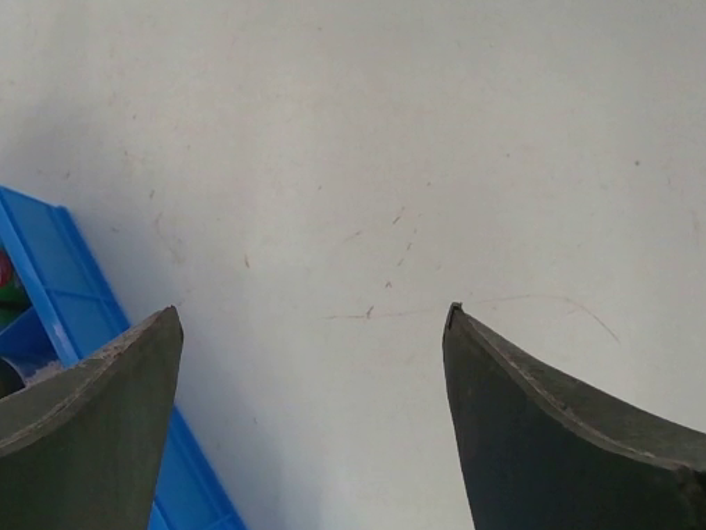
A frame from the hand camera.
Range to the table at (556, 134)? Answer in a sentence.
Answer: The camera sees the table at (556, 134) at a depth of 14.3 inches.
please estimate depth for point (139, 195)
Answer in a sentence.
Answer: Relative to the camera, point (139, 195) sits at a depth of 16.4 inches.
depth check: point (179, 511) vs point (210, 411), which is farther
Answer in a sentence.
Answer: In terms of distance to the camera, between point (179, 511) and point (210, 411) the larger belongs to point (210, 411).
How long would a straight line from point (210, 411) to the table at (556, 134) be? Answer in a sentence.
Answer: Taking depth into account, point (210, 411) and the table at (556, 134) are 10.8 inches apart.
